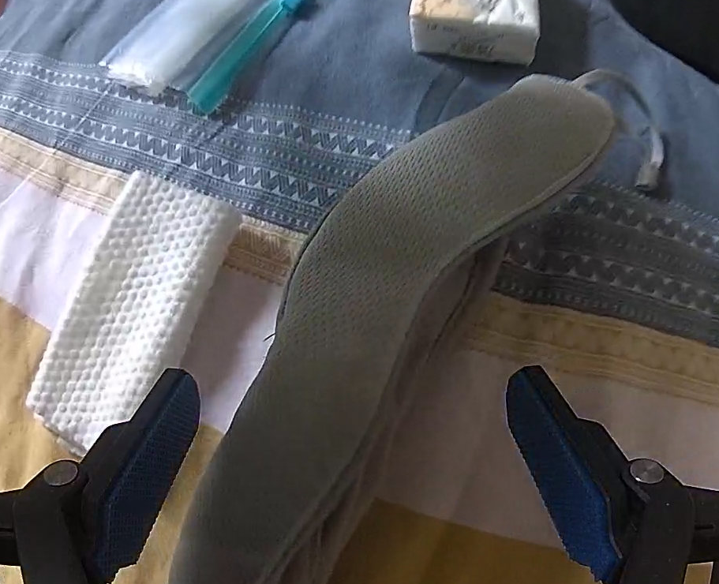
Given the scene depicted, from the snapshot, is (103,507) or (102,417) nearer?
(103,507)

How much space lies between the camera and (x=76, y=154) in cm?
17.3

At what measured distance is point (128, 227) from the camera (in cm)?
14.8

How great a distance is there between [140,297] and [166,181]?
0.135ft

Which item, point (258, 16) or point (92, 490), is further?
point (258, 16)

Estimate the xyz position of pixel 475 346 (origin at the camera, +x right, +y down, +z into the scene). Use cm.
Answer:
(3.3, 1.6, 13.6)

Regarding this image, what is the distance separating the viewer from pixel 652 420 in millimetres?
120

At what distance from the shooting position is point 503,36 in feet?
0.518

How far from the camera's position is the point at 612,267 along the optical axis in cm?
13.8

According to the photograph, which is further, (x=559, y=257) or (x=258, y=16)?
(x=258, y=16)

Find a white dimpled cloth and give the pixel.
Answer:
(133, 313)

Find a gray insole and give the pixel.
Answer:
(394, 305)

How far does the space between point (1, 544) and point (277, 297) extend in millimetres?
106

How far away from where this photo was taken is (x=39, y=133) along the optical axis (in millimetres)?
180

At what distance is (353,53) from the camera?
0.181 m

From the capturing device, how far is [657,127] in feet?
0.518

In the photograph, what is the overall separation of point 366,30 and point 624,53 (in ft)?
0.379

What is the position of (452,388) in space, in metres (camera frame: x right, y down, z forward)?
(0.026, 0.027, 0.133)

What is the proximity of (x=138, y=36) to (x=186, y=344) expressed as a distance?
0.157 m
